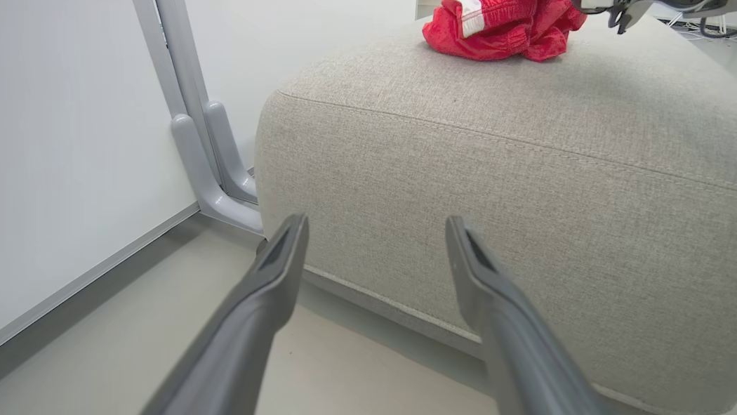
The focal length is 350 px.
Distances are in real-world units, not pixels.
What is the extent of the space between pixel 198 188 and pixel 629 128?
60.8cm

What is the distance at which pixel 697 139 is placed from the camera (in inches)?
9.70

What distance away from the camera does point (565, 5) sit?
12.70 inches

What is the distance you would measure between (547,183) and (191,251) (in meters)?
0.589

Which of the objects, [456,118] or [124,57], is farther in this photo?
[124,57]

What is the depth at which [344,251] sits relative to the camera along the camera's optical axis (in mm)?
387

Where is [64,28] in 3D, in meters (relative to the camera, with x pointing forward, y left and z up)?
(0.382, 0.356, 0.210)

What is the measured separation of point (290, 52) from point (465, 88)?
0.538 m

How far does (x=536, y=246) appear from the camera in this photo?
275 mm

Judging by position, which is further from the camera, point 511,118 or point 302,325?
point 302,325

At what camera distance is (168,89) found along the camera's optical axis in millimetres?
520

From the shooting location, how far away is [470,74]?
0.330m

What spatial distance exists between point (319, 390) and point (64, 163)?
43.2 cm

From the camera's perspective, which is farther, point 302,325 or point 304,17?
point 304,17

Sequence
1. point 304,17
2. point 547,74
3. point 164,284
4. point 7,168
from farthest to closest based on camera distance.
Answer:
point 304,17
point 164,284
point 7,168
point 547,74

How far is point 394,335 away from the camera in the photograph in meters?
0.489

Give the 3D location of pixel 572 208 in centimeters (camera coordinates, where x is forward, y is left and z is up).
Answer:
(25.7, -15.3, -0.1)

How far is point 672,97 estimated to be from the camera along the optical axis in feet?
0.921

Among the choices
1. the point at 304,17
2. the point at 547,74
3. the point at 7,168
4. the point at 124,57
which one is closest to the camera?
the point at 547,74

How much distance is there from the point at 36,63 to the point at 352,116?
371mm

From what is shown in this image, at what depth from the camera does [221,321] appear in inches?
2.64

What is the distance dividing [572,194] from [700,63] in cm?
28.8

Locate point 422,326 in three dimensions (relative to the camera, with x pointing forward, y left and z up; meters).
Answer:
(0.406, -0.064, -0.141)
